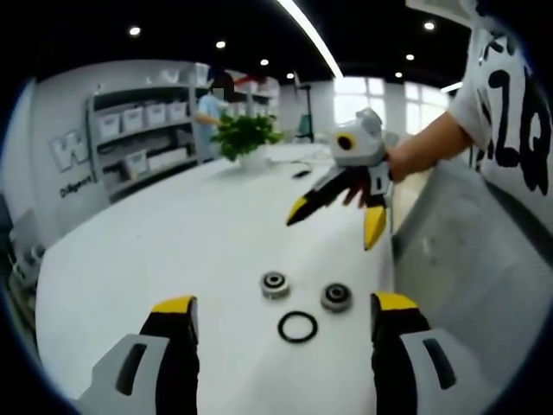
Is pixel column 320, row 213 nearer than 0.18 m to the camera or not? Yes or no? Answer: no
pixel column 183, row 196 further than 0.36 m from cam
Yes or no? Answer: yes
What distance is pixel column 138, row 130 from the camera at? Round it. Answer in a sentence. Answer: Pixel column 138, row 130 is at a depth of 1.4 m.
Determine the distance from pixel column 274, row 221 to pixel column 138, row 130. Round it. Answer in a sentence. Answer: The Euclidean distance from pixel column 274, row 221 to pixel column 138, row 130 measures 2.1 m.
